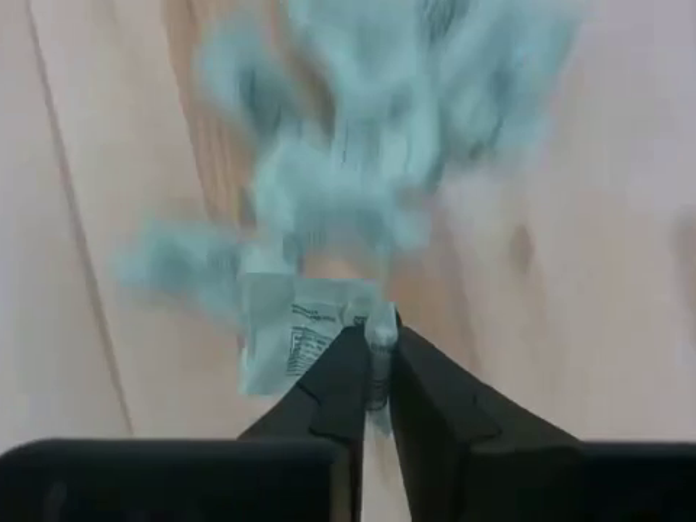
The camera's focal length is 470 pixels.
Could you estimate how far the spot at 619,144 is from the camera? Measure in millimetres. Looks like 165 millimetres.
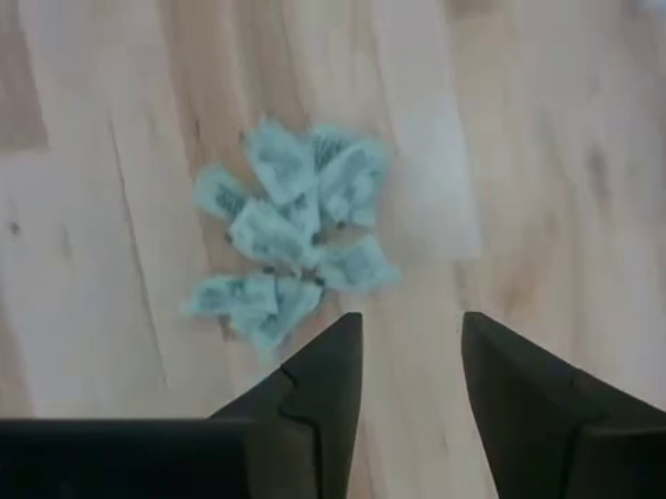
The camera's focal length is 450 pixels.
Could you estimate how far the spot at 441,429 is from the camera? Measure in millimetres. Looks like 290 millimetres.
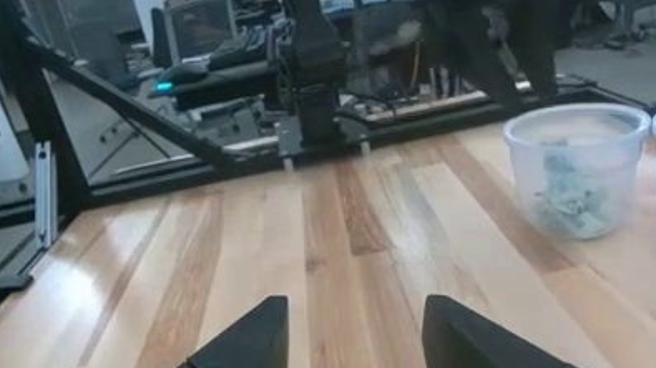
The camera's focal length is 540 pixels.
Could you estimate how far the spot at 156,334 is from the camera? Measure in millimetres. Looks like 422 millimetres.
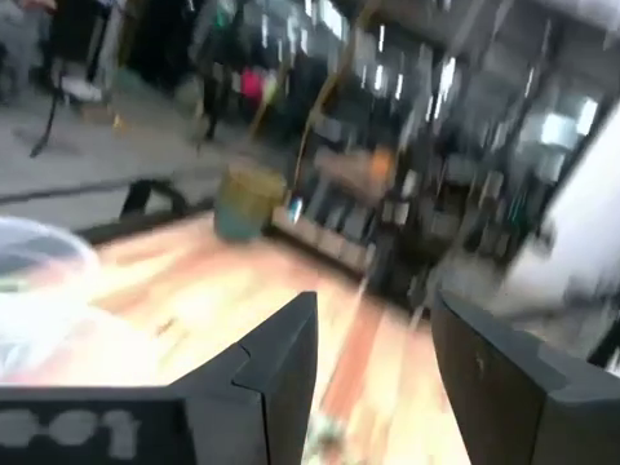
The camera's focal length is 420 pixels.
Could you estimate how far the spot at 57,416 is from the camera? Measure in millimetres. Looks like 36 millimetres.
